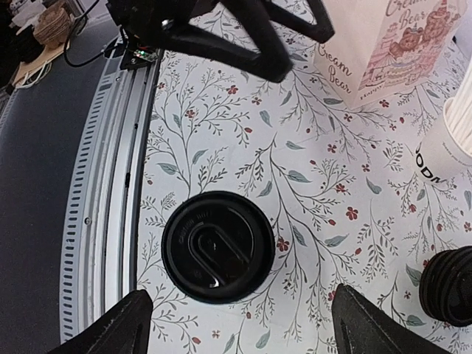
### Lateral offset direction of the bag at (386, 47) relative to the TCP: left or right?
Right.

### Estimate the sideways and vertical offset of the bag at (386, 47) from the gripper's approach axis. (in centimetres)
Right by 18.1cm; up by 12.5cm.

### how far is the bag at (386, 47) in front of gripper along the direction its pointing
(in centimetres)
About 22.2cm.

